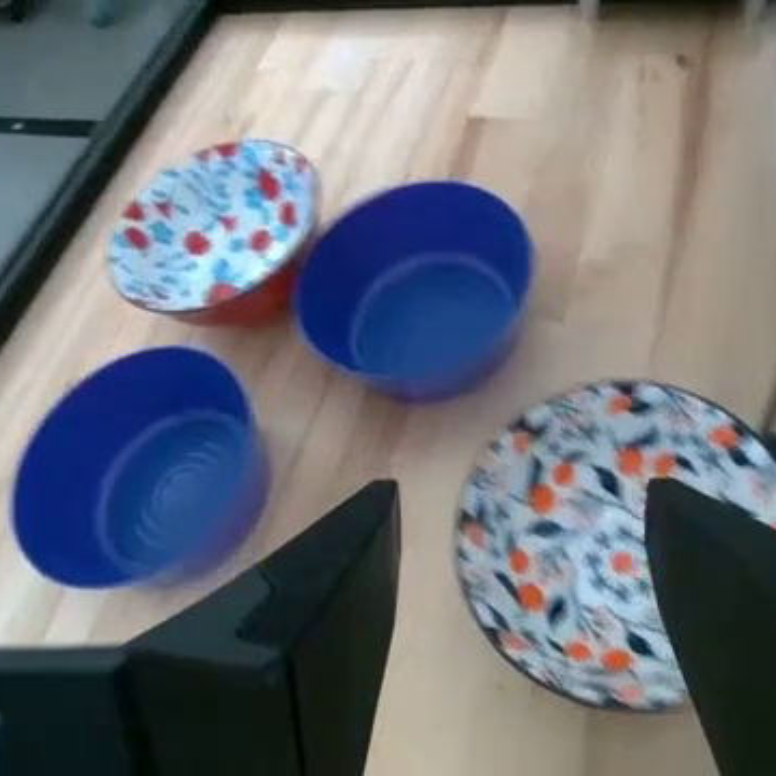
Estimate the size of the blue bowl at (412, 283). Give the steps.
Real span ~ 11.3 cm
Edges: (370, 382), (468, 185)
Apparent span = sqrt((468 - 370)**2 + (382 - 185)**2) = 220 px
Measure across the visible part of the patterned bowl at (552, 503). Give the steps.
Real span ~ 12.0 cm
Edges: (518, 670), (705, 401)
Apparent span = sqrt((705 - 518)**2 + (670 - 401)**2) = 328 px
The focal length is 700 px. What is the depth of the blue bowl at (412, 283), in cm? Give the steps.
Distance = focal length * real span / apparent span = 700 * 11.3 / 220 = 36.0 cm
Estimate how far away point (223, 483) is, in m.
0.35
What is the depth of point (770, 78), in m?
0.42
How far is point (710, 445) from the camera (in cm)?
27.0
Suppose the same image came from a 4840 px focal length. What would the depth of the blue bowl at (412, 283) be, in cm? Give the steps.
Distance = focal length * real span / apparent span = 4840 * 11.3 / 220 = 248.6 cm
